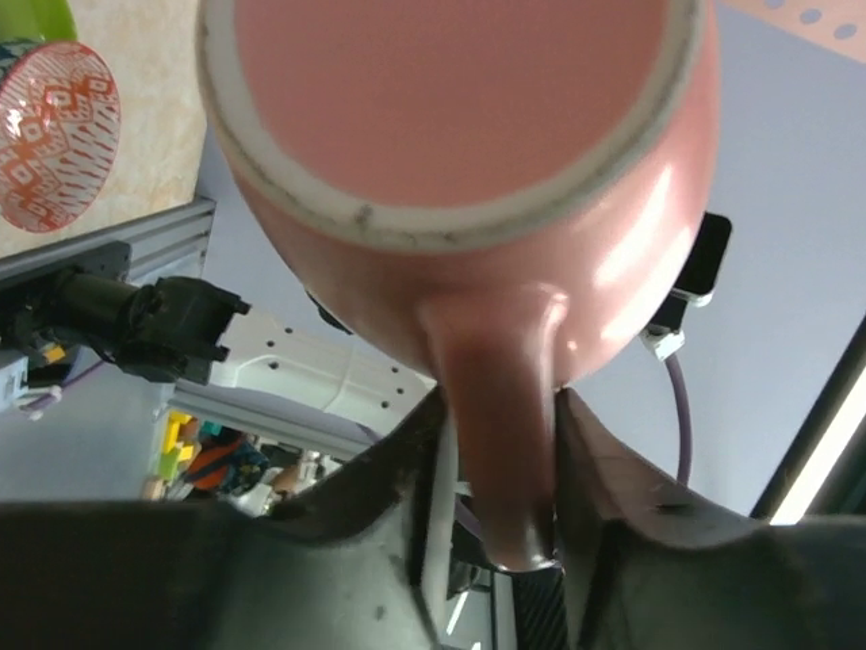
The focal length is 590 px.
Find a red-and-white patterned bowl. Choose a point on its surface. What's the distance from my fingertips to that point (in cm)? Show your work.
Where the fingertips would meet: at (500, 401), depth ≈ 14.9 cm
Red-and-white patterned bowl: at (50, 141), depth ≈ 35.6 cm
Forward = object depth − fingertip depth = 35.6 − 14.9 = 20.7 cm
Right of the fingertips ≈ -27.7 cm
Down from the fingertips ≈ -13.2 cm
Total distance = √(forward² + right² + down²) = √(20.7² + (-27.7)² + (-13.2)²) = 37.0 cm
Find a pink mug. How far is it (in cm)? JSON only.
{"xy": [468, 141], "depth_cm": 7.3}
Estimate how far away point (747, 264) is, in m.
0.83
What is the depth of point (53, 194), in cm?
37.0
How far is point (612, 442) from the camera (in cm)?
10.3
